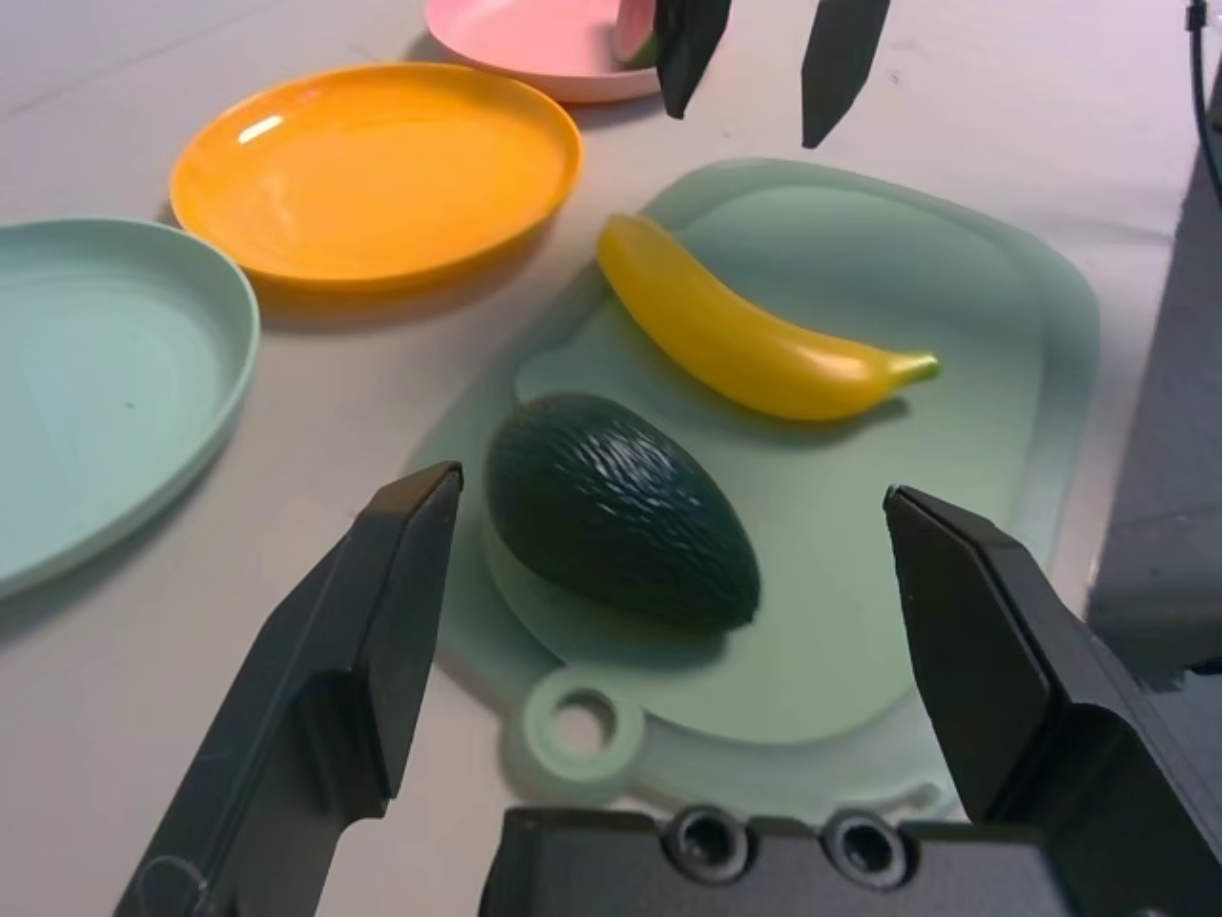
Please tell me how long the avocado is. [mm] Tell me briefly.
The estimated length of the avocado is 87 mm.
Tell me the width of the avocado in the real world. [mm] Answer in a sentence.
A gripper closing on the avocado needs an opening of about 51 mm.
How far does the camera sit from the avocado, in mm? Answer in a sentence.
The distance from the camera to the avocado comes out to 204 mm.
